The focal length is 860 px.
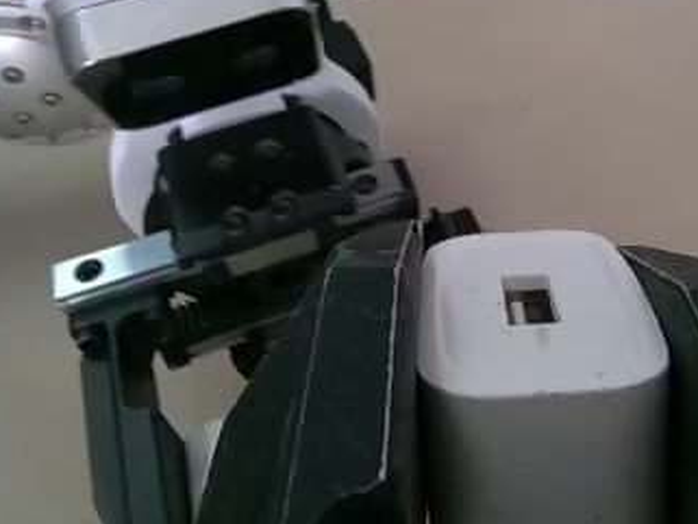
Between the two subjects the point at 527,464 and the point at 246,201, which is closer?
the point at 527,464

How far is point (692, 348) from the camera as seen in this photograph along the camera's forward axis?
0.231 feet

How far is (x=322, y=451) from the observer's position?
2.45 inches

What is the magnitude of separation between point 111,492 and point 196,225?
53mm

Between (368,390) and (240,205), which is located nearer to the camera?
(368,390)

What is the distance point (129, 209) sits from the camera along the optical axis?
0.21 meters

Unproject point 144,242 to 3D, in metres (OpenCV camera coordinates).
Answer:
(-0.043, -0.005, 0.189)

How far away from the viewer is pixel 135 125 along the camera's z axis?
177mm

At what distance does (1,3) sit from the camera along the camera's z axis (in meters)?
0.25

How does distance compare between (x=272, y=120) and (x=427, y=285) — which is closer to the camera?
(x=427, y=285)

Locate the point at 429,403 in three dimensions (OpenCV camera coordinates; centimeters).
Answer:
(0.7, 1.2, 7.5)

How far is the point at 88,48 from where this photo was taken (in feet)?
0.47

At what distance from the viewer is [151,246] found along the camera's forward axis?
0.619ft

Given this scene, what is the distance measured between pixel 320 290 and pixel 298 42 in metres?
0.10

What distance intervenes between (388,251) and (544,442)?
0.02 meters

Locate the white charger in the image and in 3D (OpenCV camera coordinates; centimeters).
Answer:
[544,385], at (1.6, 1.0, 7.2)

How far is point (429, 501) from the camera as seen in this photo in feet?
0.26
